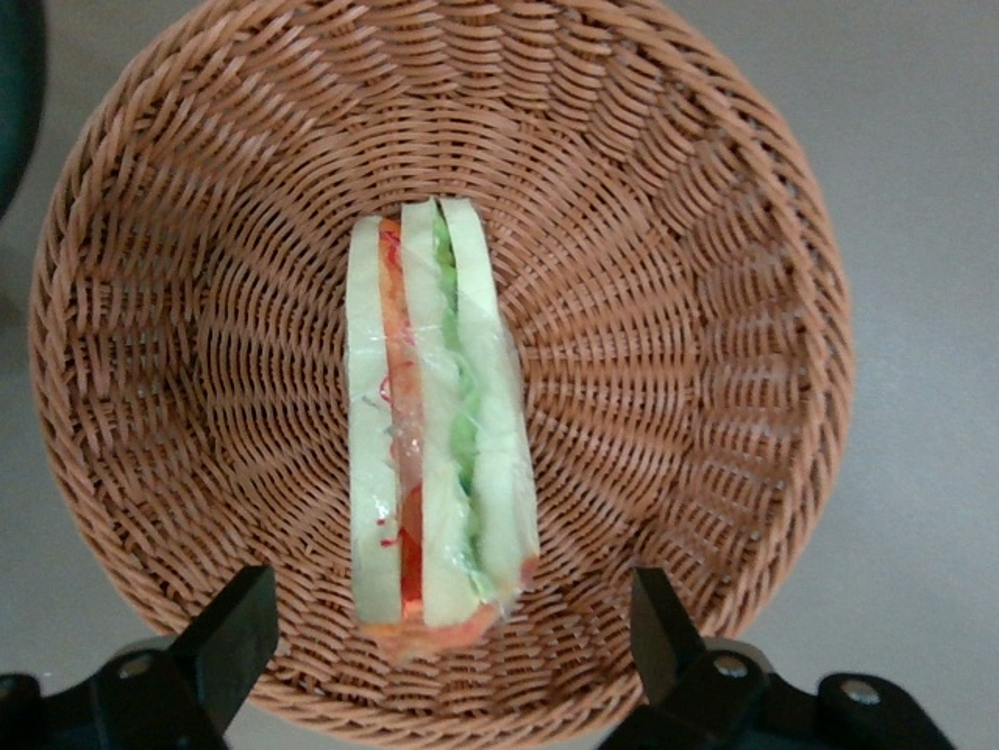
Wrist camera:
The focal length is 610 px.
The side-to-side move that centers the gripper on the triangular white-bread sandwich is 0.6cm left.
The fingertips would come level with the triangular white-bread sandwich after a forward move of 1.0cm.
